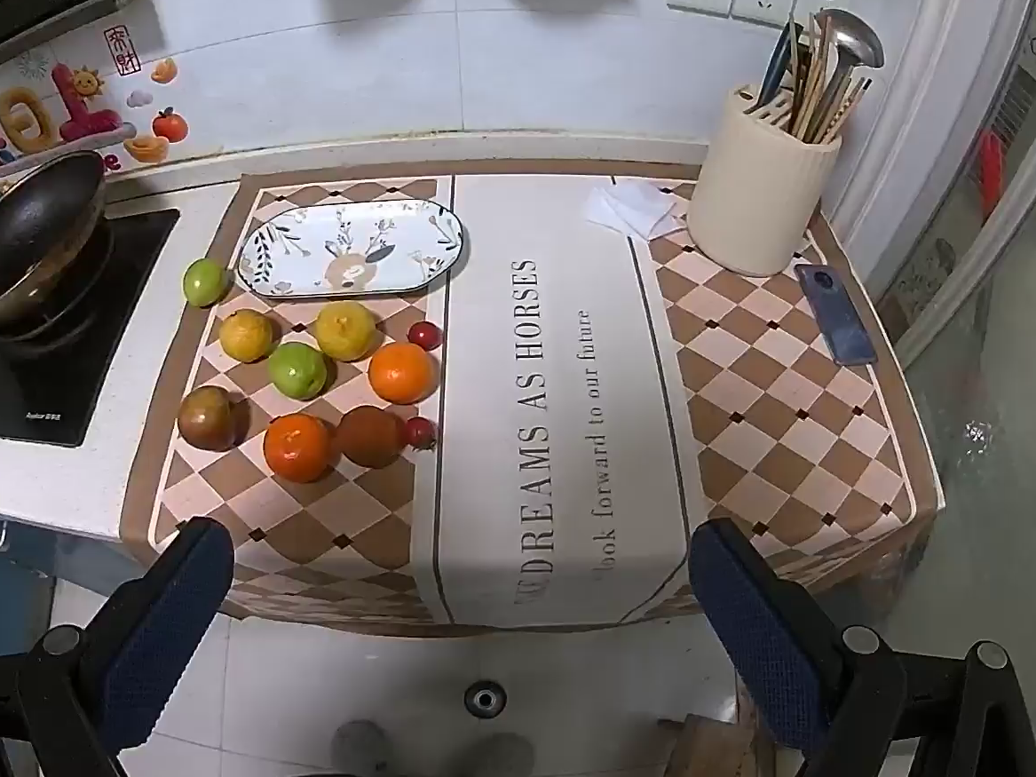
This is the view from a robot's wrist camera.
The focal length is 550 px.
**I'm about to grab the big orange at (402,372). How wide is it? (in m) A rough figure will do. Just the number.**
0.06

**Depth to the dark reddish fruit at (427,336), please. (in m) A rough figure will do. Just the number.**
0.57

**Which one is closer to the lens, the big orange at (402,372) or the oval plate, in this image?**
big orange

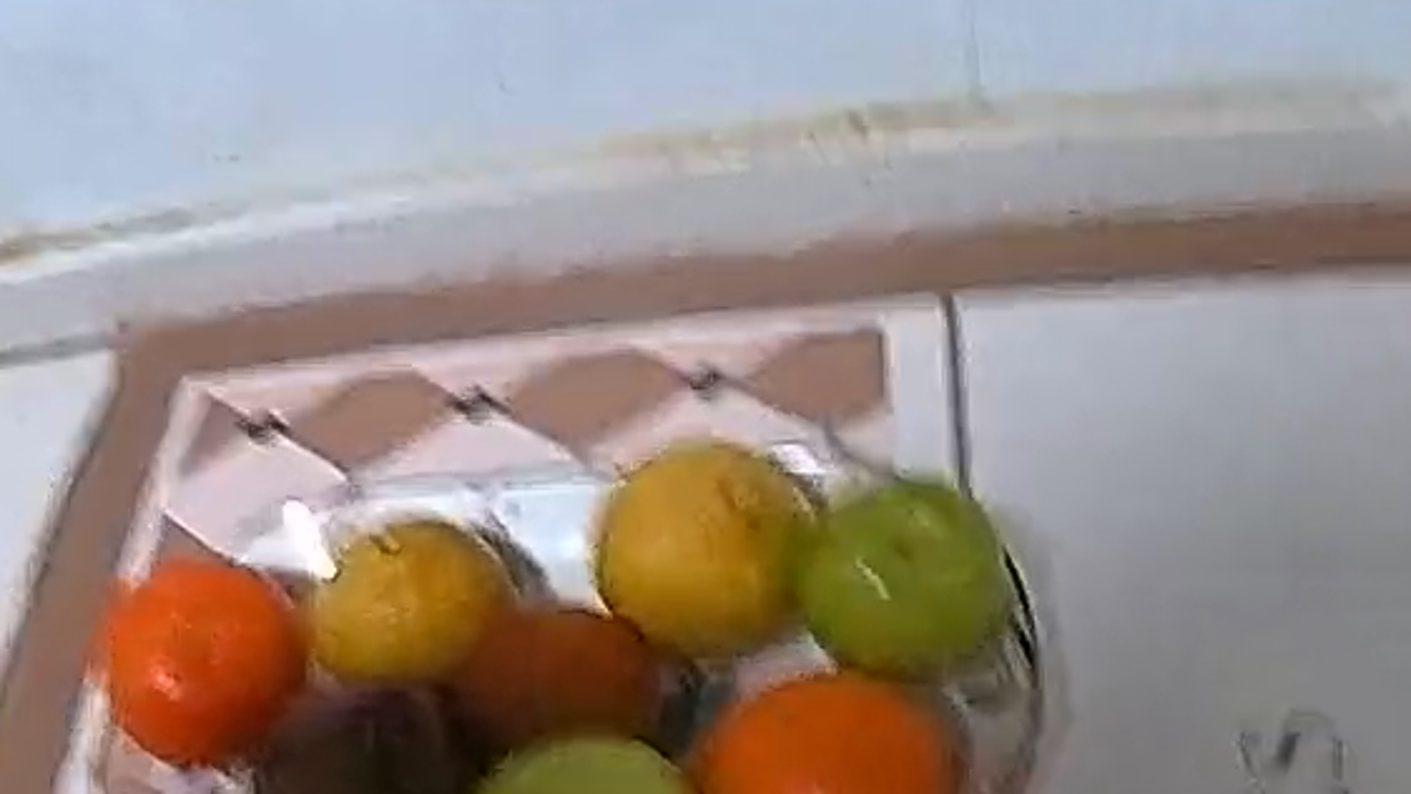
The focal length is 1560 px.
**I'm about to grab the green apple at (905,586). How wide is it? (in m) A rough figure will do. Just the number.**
0.05

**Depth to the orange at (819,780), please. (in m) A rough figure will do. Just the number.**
0.37

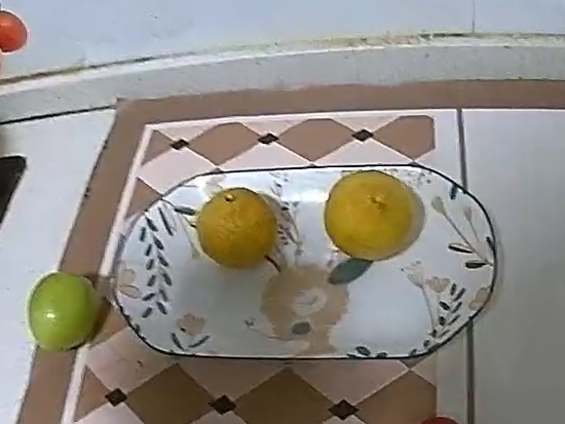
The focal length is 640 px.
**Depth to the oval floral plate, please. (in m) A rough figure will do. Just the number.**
0.45

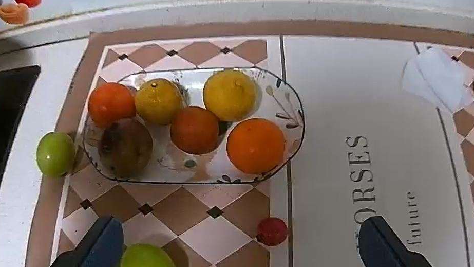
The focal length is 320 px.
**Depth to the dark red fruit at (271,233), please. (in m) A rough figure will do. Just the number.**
0.31

